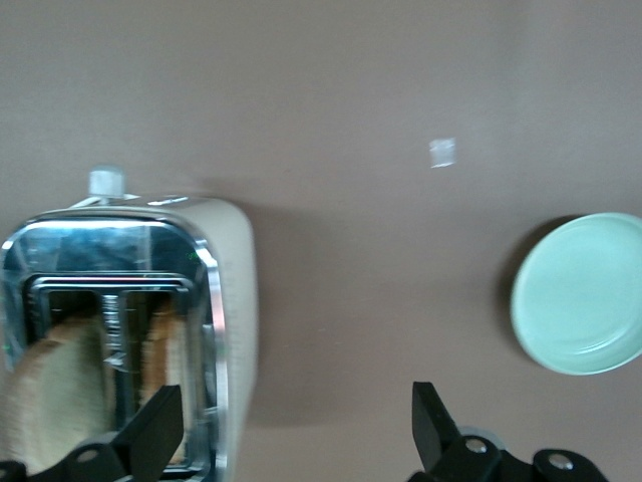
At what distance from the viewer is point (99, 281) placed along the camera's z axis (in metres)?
0.261

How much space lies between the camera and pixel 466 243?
459mm

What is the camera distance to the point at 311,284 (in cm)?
45.8

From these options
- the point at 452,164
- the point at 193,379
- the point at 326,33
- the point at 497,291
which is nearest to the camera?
the point at 193,379

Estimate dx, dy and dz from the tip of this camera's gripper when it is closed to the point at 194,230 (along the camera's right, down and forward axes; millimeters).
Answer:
(-79, -72, 102)

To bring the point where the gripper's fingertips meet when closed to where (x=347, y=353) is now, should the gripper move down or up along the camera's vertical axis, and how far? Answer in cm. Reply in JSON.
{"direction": "down", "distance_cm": 7.1}

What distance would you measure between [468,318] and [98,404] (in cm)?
39.5

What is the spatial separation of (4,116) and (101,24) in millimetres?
142

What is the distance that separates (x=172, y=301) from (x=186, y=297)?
1.2 centimetres

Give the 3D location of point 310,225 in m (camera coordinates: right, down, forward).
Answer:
(-0.016, -0.023, 0.446)

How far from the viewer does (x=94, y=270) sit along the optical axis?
0.259 m

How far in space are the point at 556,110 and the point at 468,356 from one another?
1.007ft

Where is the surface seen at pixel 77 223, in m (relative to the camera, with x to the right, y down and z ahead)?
(-0.163, -0.015, 0.256)

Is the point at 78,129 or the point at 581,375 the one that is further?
the point at 581,375

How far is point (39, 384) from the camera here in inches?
9.37

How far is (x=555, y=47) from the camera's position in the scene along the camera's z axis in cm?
42.5

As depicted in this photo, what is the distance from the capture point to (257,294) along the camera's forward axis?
1.498 feet

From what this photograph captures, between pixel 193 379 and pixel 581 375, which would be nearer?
pixel 193 379

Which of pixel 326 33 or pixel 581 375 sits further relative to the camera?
pixel 581 375

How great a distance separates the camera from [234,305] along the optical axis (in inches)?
12.12

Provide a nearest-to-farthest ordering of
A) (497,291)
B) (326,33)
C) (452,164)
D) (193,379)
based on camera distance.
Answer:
(193,379), (326,33), (452,164), (497,291)

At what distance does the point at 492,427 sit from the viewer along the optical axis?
504 mm

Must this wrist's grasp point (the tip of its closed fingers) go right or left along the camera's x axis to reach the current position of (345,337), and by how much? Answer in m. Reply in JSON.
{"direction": "right", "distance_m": 0.036}

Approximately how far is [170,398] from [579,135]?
0.497m

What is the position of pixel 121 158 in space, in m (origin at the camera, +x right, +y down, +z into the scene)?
(-0.221, -0.095, 0.421)

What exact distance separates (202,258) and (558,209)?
41.2cm

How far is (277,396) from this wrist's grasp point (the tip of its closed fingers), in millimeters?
344
